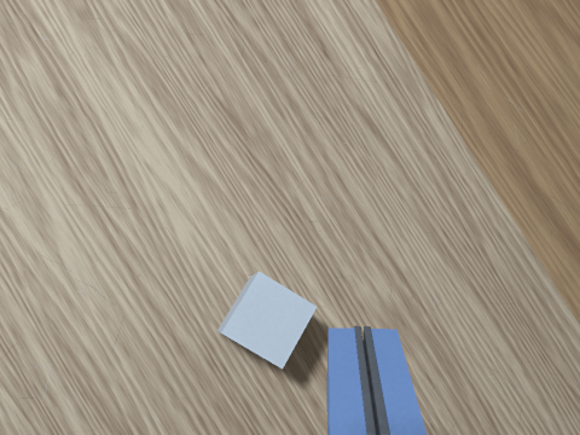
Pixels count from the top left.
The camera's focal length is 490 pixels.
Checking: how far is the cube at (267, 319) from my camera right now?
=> about 22 cm
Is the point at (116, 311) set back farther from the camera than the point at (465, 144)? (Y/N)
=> N
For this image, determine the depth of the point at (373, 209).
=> about 27 cm
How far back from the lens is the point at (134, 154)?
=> about 25 cm
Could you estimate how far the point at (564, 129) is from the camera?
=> about 31 cm
